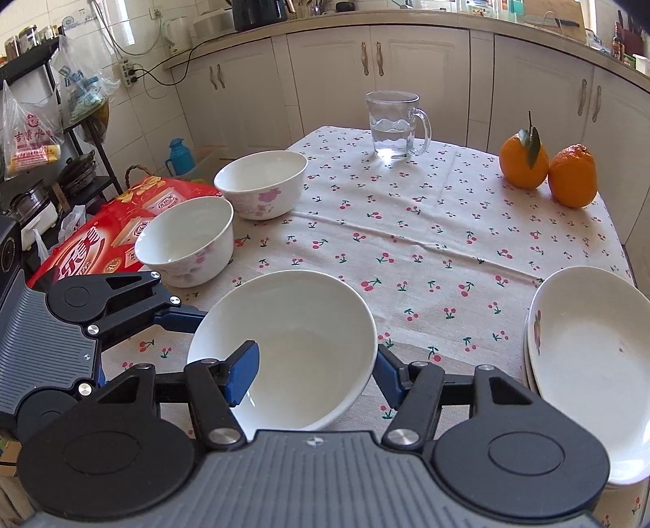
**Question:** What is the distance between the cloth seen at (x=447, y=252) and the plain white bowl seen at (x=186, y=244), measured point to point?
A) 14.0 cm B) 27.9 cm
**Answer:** B) 27.9 cm

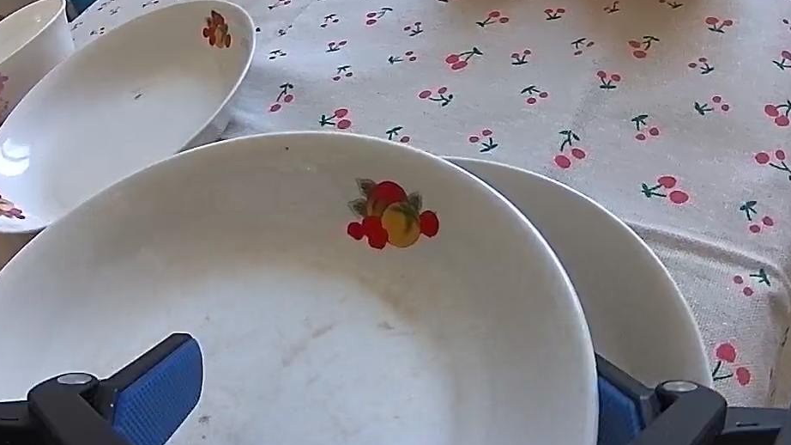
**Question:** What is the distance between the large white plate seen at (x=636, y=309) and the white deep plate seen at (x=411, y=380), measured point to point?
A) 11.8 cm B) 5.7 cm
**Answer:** B) 5.7 cm

